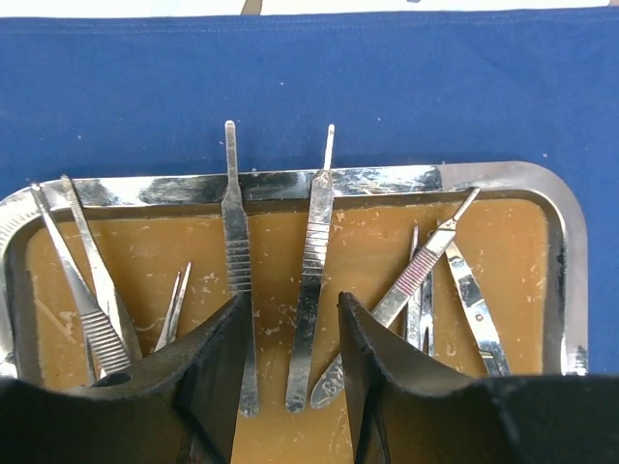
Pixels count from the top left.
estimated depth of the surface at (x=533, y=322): 18.2 cm
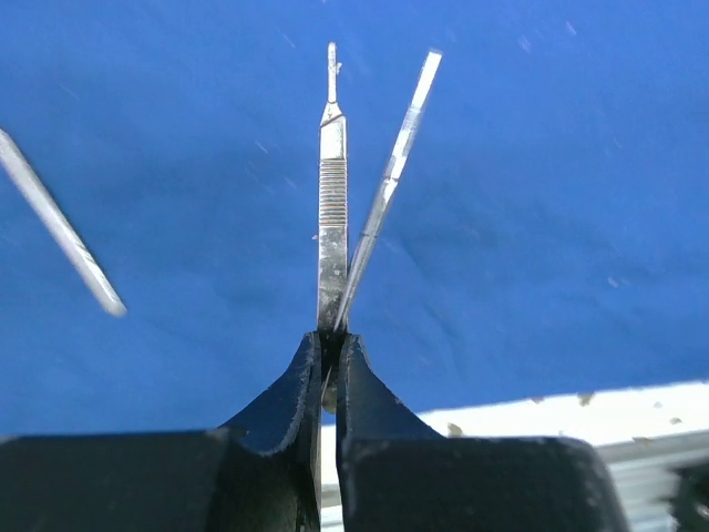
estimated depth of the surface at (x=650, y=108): 24.8 cm
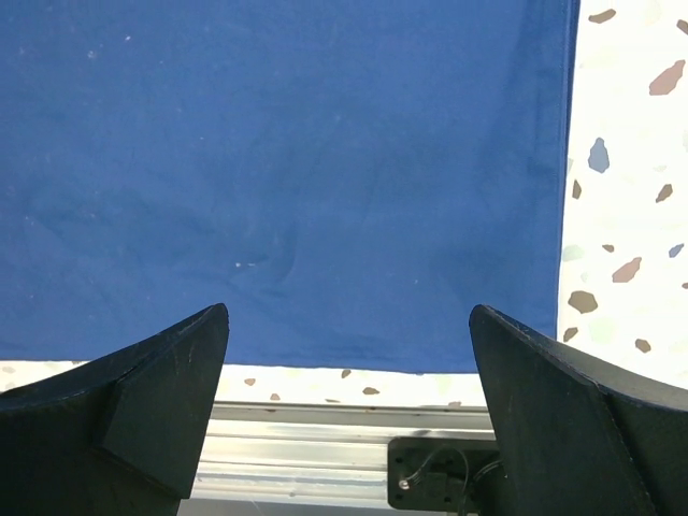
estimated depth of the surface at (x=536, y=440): 9.6 cm
